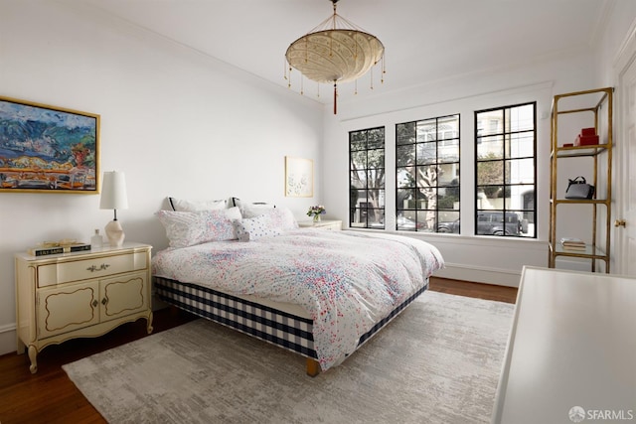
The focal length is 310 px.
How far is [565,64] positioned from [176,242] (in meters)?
4.78

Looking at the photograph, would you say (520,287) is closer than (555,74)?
Yes

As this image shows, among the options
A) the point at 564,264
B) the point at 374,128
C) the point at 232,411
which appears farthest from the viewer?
the point at 374,128

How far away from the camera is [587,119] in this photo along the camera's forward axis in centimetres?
354

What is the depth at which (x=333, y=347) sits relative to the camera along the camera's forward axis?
178 cm

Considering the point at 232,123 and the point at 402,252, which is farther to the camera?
the point at 232,123

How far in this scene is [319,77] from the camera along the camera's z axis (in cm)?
286

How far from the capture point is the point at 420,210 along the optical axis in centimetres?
488

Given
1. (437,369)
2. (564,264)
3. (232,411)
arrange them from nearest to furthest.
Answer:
(232,411), (437,369), (564,264)

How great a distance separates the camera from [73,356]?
90.1 inches

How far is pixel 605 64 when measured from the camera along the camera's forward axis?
296 cm

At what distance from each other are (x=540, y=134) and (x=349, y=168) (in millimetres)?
2818

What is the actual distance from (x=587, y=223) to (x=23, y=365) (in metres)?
5.40

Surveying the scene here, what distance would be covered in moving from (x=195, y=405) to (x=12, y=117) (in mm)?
2520

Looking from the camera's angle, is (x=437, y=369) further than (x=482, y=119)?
No

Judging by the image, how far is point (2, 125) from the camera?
2.33 metres

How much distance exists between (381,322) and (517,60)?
3.69 meters

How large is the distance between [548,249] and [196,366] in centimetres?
404

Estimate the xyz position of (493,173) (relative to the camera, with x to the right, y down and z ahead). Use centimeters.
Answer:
(239, -53, 425)

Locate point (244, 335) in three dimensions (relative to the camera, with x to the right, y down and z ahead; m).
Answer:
(-0.61, 1.03, 2.61)

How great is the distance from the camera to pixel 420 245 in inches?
124

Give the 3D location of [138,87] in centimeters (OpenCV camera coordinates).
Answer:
(-182, -126, 316)

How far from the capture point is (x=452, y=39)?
11.0ft
